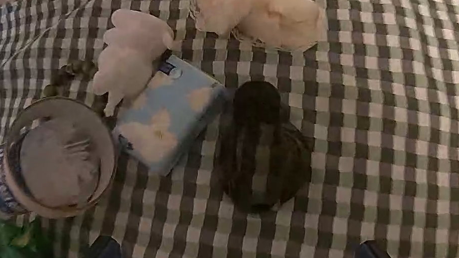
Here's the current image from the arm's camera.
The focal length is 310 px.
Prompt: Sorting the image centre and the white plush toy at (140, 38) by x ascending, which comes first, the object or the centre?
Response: The object

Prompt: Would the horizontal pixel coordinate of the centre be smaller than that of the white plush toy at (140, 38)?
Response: No

